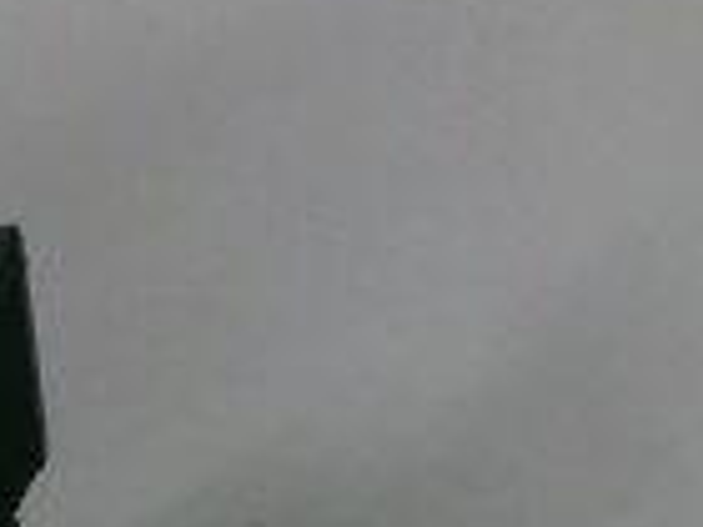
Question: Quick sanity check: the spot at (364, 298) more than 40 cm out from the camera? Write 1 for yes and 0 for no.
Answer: 0

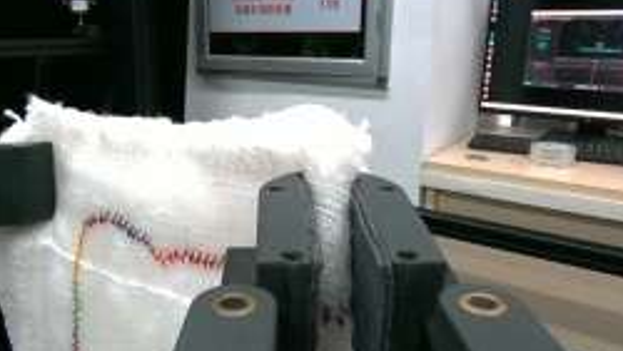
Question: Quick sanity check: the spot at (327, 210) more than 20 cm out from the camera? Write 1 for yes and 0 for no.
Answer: 0

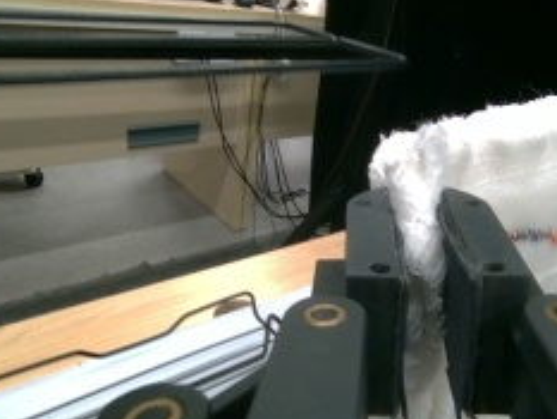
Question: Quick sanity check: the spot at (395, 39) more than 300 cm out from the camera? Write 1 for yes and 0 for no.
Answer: 0

